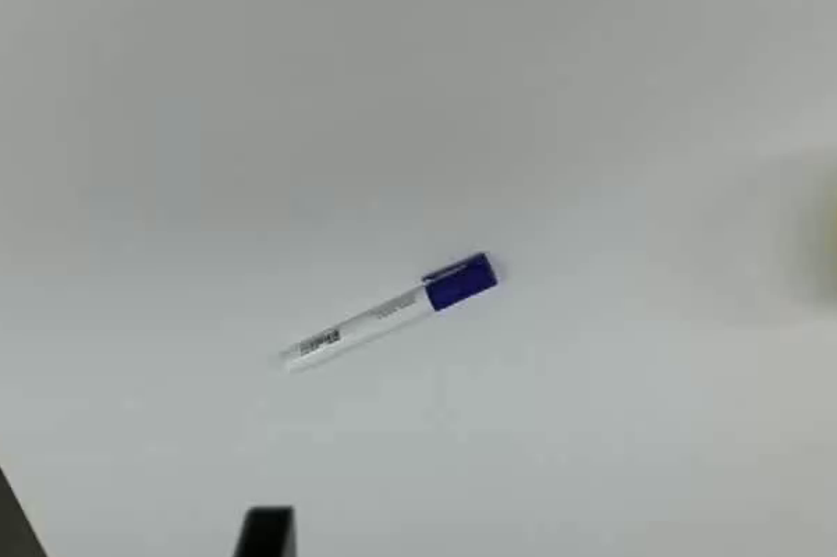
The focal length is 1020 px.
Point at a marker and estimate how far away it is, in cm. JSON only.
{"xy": [456, 283], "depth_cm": 56.5}
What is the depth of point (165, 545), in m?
0.69
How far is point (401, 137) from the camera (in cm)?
53.2
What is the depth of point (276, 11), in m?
0.50
